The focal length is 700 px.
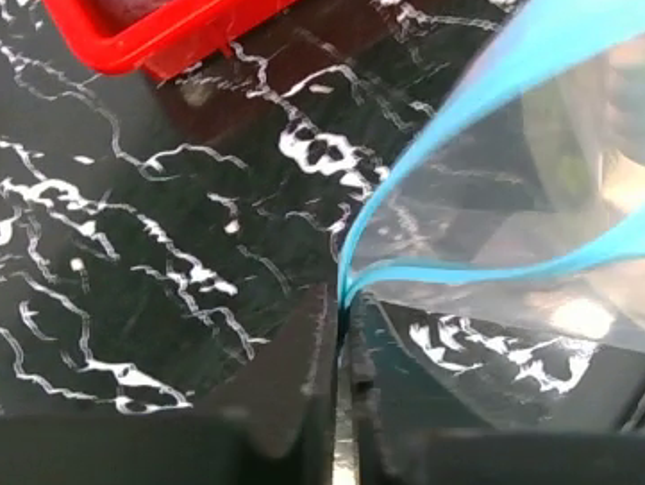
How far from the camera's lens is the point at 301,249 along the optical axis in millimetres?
381

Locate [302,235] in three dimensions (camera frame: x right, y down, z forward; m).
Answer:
(-0.010, -0.004, 0.382)

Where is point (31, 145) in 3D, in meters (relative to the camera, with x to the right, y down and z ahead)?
(-0.167, -0.056, 0.406)

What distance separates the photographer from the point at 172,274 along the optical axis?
0.388 meters

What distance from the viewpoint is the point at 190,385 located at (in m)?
0.381

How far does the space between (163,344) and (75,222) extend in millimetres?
86

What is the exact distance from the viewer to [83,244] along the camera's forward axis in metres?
0.396

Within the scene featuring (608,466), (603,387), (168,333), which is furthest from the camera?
(168,333)

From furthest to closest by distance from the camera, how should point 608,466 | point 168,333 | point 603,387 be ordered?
point 168,333 > point 603,387 > point 608,466

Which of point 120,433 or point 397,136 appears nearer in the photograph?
point 120,433

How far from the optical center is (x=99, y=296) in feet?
1.287

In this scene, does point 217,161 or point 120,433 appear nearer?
point 120,433

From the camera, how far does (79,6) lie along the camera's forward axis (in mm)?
326

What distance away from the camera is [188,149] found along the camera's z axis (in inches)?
15.52

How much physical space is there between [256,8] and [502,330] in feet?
0.701

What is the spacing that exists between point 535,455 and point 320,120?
1.177 ft

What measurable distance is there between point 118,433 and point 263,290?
1.122 ft

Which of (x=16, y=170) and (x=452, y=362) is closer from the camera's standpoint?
(x=452, y=362)

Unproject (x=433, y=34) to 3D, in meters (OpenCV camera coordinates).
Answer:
(0.062, -0.116, 0.383)

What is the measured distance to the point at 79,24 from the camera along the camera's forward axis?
12.75 inches

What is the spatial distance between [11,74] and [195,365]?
0.666 ft

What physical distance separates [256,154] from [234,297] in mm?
80

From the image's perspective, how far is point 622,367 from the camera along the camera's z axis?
0.355 metres
